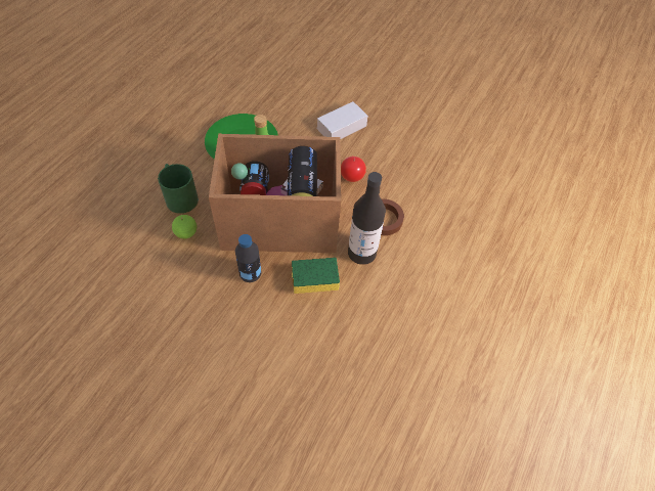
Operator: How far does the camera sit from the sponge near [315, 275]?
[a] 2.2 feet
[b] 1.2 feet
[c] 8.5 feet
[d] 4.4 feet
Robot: d
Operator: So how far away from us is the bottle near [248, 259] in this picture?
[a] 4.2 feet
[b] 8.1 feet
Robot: a
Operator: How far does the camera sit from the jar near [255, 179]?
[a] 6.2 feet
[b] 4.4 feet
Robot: b
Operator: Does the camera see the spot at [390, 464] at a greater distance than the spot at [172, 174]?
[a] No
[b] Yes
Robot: a
